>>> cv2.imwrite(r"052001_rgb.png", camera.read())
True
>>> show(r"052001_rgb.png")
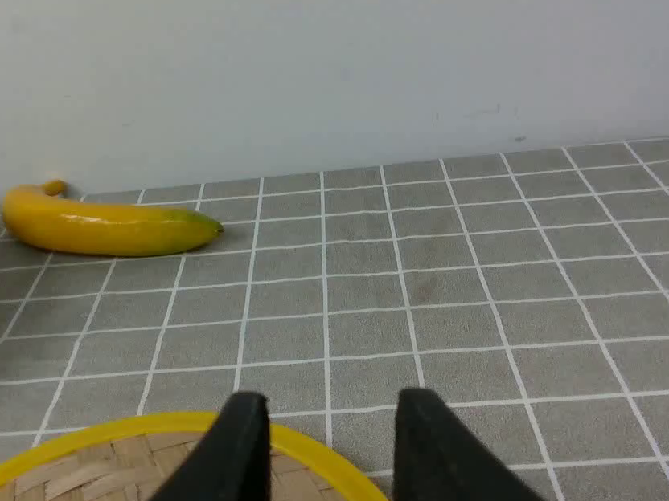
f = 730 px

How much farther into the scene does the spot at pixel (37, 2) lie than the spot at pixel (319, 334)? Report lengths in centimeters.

9.8

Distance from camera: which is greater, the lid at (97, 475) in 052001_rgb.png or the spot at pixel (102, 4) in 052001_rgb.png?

spot at pixel (102, 4) in 052001_rgb.png

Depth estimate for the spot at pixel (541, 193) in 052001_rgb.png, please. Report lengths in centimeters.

53.1

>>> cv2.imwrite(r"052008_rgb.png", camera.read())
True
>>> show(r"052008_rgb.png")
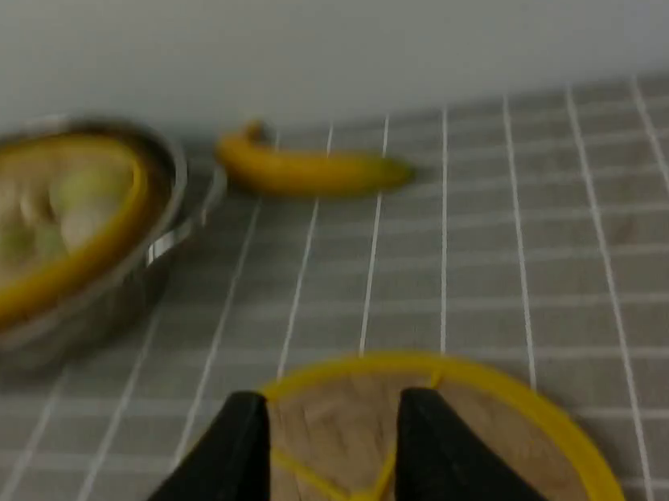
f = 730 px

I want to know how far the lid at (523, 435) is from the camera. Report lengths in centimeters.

34.6

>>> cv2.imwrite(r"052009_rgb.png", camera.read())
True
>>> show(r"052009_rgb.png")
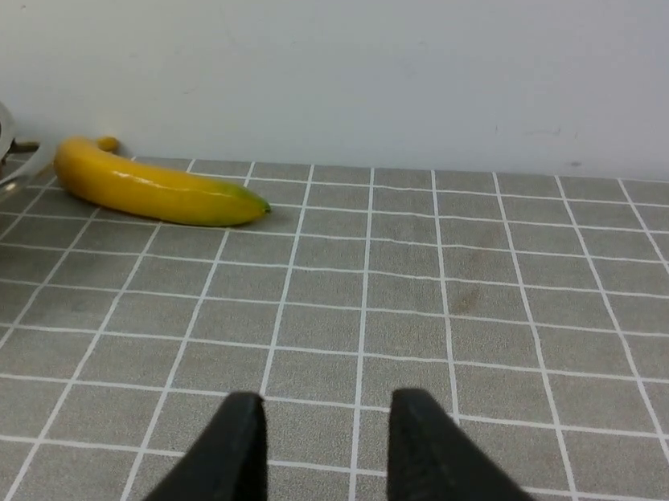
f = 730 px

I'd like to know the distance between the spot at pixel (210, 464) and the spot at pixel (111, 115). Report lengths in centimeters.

53.3

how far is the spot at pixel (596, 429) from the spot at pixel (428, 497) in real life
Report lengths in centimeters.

28.5

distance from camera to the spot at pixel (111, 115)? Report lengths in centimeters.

58.0

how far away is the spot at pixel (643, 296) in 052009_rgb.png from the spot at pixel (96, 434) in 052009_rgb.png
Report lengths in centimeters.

32.2

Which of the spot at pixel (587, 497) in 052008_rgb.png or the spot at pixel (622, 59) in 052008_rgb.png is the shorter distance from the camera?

spot at pixel (587, 497) in 052008_rgb.png

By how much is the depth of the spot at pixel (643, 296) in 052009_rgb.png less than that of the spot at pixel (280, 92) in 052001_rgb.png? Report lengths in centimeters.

10.6

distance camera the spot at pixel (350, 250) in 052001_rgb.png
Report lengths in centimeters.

48.5

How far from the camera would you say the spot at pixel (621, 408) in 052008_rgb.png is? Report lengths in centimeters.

36.2

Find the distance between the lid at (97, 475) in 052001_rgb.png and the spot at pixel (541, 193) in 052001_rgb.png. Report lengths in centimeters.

36.1

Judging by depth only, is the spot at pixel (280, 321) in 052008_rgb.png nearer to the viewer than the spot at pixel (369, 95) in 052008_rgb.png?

yes

